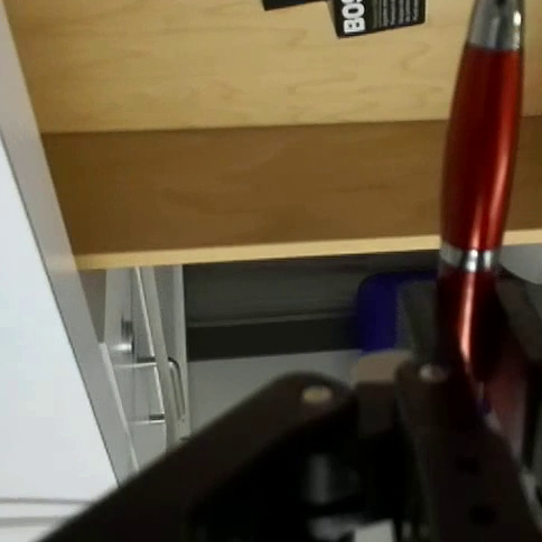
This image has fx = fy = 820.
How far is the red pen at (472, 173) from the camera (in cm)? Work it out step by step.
True size ~ 1.1 cm
Endpoints: (444, 171), (511, 177)
Apparent size = sqrt((511 - 444)**2 + (177 - 171)**2) = 67 px
Distance = focal length * true size / apparent size = 820 * 1.1 / 67 = 13.5 cm
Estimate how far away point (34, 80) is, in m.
0.414
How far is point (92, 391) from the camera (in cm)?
36.4
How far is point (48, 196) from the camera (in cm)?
28.5
